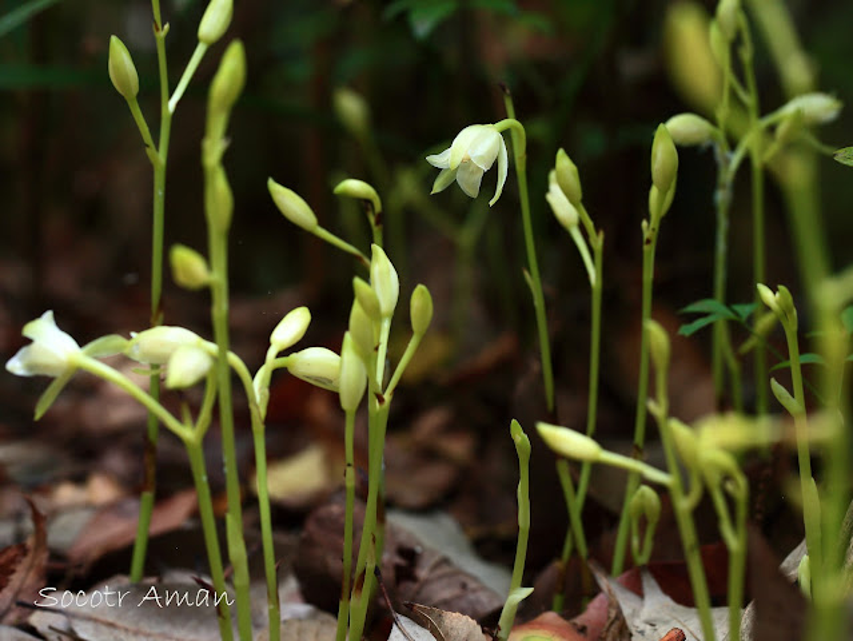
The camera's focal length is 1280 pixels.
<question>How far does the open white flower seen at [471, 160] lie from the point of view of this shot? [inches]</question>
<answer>~10.9 inches</answer>
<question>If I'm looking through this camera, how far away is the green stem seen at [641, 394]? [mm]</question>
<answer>~301 millimeters</answer>
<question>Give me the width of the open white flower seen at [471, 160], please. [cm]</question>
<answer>~1.8 centimeters</answer>
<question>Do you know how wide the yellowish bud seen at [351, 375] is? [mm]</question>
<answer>~5 millimeters</answer>
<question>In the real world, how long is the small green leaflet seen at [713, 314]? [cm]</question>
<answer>~1.9 centimeters</answer>
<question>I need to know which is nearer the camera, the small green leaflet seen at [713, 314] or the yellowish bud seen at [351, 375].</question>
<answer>the yellowish bud</answer>
